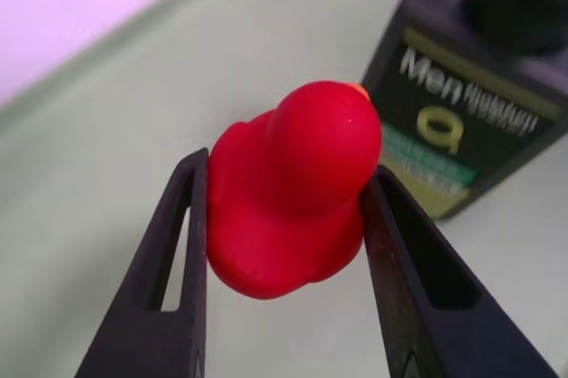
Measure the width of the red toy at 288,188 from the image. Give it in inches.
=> My estimate is 1.4 inches.
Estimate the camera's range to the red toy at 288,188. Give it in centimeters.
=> The red toy at 288,188 sits about 9.8 centimeters away.
